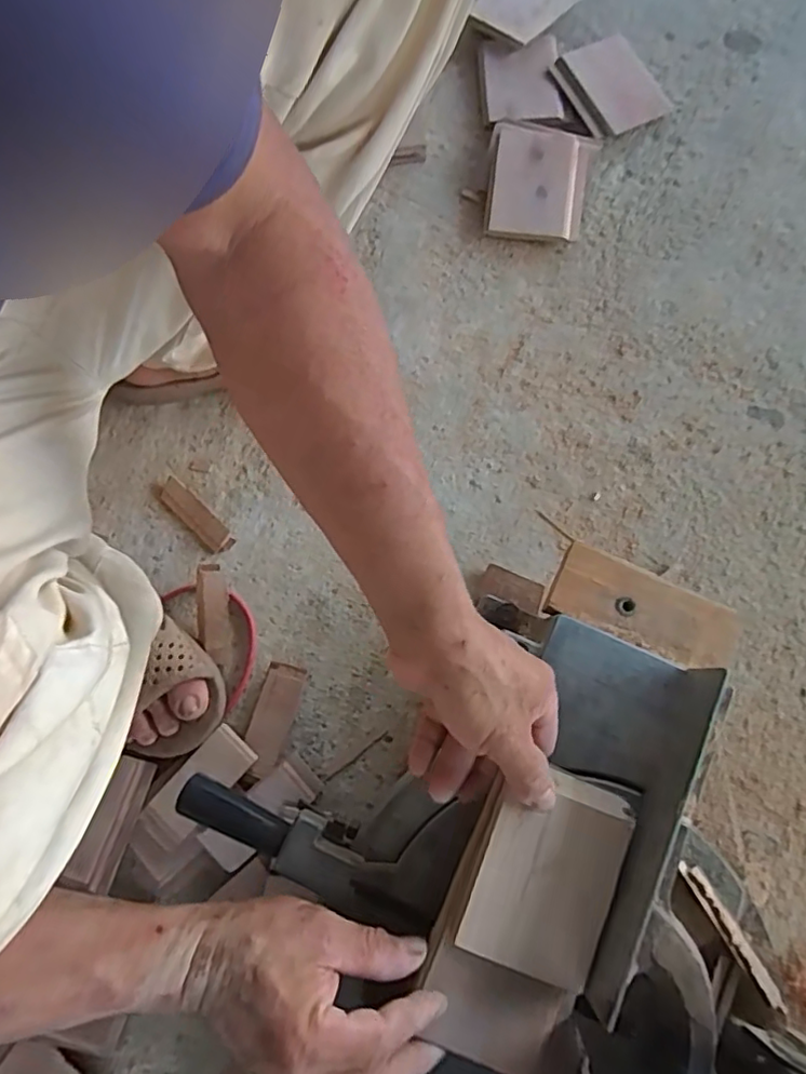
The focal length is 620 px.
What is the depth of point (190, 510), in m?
0.584
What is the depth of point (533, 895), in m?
0.378
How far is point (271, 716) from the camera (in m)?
0.536
